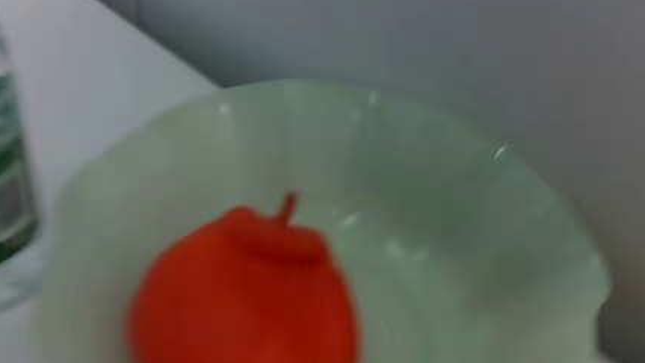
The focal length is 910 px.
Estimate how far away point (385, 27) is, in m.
0.43
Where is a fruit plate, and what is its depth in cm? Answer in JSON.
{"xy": [479, 280], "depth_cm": 41.0}
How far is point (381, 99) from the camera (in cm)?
41.9
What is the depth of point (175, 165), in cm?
39.2
